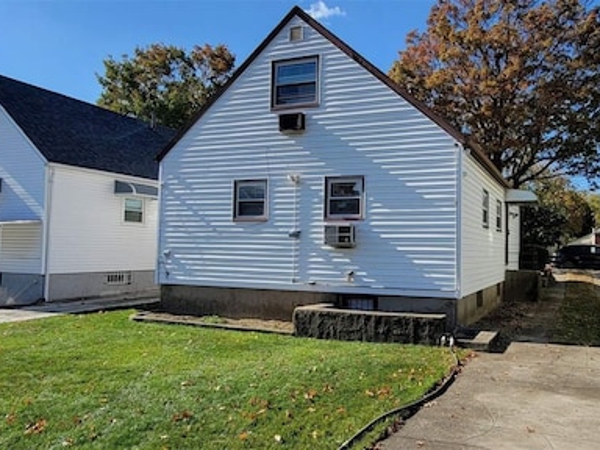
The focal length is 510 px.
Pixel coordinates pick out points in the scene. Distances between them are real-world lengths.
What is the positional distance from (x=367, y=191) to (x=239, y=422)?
632cm

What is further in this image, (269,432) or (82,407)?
(82,407)

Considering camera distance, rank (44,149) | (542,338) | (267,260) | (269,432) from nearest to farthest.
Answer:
(269,432)
(542,338)
(267,260)
(44,149)

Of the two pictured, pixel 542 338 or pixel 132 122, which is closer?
pixel 542 338

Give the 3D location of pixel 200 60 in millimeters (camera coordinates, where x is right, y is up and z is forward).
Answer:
(-6221, 10613, 34121)

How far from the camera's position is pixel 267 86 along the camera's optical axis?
12.0 metres

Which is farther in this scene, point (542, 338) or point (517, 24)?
point (517, 24)

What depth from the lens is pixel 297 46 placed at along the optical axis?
1160 centimetres

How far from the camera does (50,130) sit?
58.6ft

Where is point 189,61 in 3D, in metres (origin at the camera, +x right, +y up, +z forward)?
(-6.96, 10.58, 34.46)

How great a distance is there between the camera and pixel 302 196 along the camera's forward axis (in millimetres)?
11279

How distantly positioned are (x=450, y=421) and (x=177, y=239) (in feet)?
30.2

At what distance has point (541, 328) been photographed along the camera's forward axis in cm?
1040

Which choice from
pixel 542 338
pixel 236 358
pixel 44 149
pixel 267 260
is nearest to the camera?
pixel 236 358

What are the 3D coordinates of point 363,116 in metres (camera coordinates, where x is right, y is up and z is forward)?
(1.35, 2.30, 10.68)

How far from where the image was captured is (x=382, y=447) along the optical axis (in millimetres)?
4410

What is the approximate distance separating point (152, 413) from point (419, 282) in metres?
5.89

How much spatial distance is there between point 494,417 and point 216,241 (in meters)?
8.44

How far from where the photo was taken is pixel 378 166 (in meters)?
10.4

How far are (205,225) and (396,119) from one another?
518 cm

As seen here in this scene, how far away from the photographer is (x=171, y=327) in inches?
436

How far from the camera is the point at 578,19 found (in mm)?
19453

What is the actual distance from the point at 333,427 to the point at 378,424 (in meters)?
0.44
